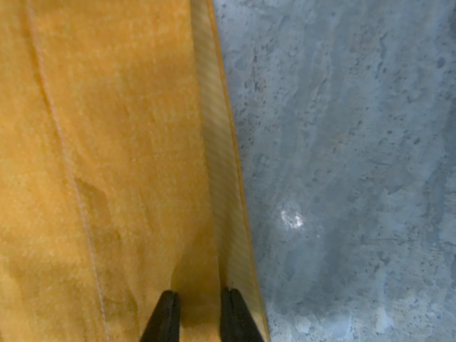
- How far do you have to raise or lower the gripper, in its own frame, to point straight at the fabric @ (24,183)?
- Go 39 mm up.
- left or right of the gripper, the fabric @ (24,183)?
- Should be left.
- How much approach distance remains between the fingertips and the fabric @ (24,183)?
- The fabric @ (24,183): 13 mm.
